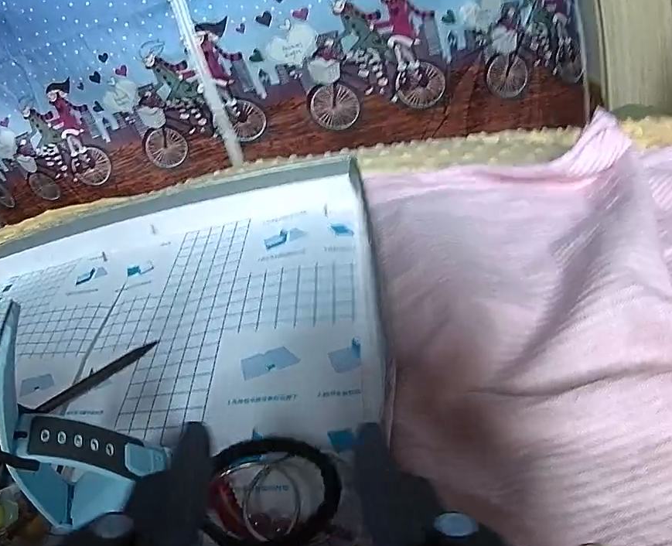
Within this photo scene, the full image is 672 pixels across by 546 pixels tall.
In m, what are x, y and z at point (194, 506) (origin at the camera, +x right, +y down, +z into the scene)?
(-0.027, 0.045, 0.081)

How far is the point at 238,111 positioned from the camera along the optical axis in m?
0.892

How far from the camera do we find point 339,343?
0.220m

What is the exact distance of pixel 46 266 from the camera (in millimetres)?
343

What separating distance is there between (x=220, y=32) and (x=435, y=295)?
0.785 metres

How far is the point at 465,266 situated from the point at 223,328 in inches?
4.95

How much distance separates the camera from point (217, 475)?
170 millimetres

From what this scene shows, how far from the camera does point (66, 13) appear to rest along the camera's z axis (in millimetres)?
758

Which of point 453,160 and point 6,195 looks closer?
point 453,160

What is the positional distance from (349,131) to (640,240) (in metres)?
0.787

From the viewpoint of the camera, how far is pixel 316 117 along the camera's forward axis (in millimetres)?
894

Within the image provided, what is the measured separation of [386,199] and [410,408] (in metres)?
0.163

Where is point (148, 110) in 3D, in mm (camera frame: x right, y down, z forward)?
(-377, -343, 889)

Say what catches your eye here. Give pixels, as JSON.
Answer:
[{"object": "black hair tie", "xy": [328, 479]}, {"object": "light-blue watch", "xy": [73, 472]}]

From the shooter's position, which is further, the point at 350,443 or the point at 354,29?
the point at 354,29

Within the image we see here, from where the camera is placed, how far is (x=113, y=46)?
0.803m

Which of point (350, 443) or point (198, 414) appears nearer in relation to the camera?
point (350, 443)

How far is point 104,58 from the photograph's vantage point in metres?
0.817
